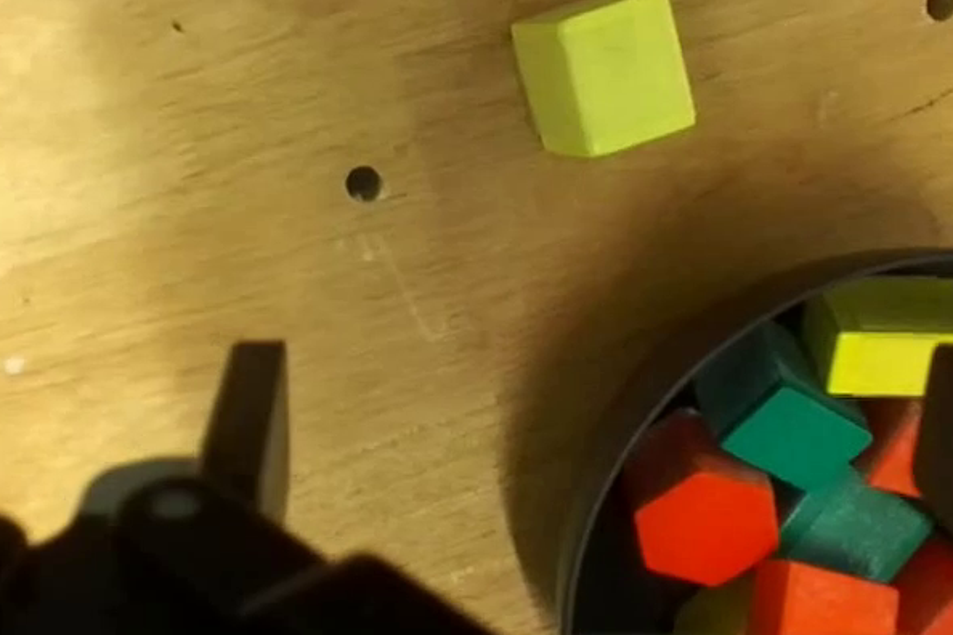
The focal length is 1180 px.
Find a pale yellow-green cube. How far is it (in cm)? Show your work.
Pixel: (615, 76)
Opposite edges: (524, 96), (682, 59)
Span in pixels = sqrt((682 - 524)^2 + (96 - 59)^2) = 162 px
True span: about 4.0 cm
Depth = focal length * true span / span in pixels = 1180 * 4.0 / 162 = 29.1 cm
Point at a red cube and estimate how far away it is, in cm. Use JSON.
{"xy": [708, 528], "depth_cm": 29.5}
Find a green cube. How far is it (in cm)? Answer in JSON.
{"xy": [801, 438], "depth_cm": 29.1}
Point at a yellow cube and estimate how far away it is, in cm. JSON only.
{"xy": [891, 345], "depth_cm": 28.1}
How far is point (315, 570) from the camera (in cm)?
9.7
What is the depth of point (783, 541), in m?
0.31
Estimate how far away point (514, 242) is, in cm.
31.4
